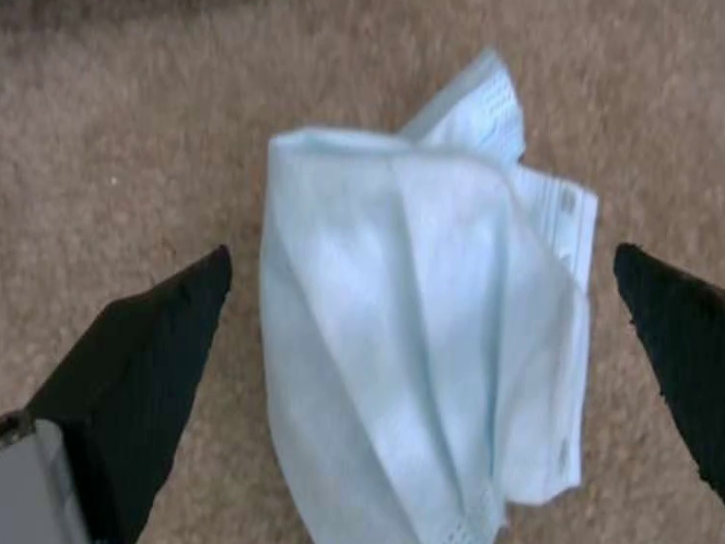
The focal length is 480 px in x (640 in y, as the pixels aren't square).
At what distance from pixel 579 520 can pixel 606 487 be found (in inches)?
0.46

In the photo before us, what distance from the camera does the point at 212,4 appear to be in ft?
0.586

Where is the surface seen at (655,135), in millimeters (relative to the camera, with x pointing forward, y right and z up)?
(170, 108, 38)

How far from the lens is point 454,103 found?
138 millimetres

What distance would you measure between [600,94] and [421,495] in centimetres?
13.3

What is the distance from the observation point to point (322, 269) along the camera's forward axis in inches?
4.70

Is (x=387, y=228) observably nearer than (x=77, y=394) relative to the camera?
No

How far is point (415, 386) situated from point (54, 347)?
0.108 metres

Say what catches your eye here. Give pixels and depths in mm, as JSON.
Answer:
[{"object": "mask", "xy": [425, 334], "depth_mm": 118}]

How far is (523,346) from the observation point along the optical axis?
4.69 inches

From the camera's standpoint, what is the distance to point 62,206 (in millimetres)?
157

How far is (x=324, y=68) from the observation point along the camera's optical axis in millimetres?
173

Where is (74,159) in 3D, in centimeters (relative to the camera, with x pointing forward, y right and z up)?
(16.1, -9.5, 2.8)

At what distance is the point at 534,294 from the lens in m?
0.122

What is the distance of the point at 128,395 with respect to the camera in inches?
3.29

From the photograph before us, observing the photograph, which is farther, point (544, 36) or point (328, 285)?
point (544, 36)

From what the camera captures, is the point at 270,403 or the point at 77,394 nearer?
the point at 77,394

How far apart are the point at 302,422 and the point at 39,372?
0.280 ft
